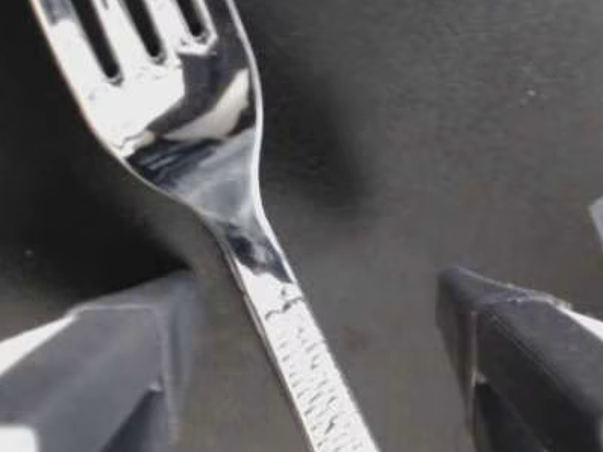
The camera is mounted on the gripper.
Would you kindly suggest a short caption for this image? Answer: Utensil between gripper fingers
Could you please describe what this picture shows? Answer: A shiny metal fork with a textured handle lies on a dark surface, with dark gripper fingers visible at the lower left and lower right.
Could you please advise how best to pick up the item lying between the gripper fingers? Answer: Grip it gently across its narrow patterned handle, keeping clear of the tines.
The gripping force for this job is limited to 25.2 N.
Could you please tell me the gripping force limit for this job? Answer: The gripping force limit is 25.2 N.
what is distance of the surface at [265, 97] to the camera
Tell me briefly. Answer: Around 15.0 centimeters.
